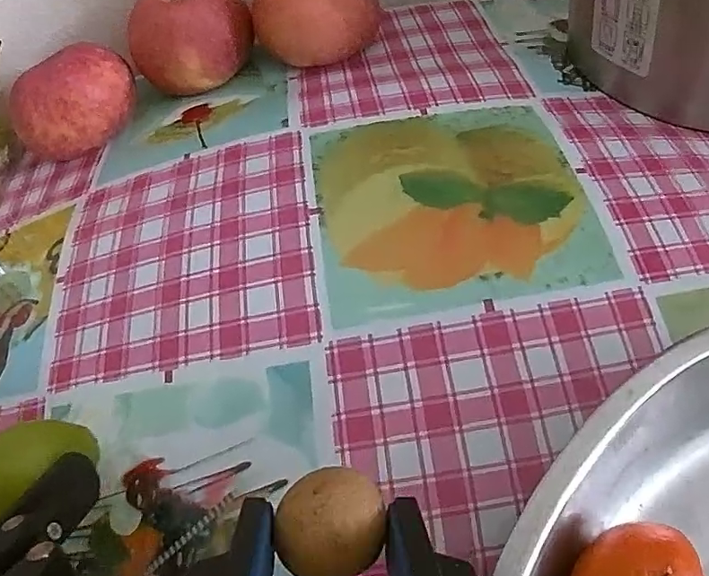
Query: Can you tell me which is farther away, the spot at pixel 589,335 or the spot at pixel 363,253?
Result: the spot at pixel 363,253
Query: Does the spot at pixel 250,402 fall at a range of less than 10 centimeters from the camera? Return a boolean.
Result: false
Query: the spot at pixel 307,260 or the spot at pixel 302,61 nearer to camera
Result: the spot at pixel 307,260
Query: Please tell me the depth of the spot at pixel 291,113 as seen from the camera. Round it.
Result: 29 centimeters
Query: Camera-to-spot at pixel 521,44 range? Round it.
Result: 30 centimeters
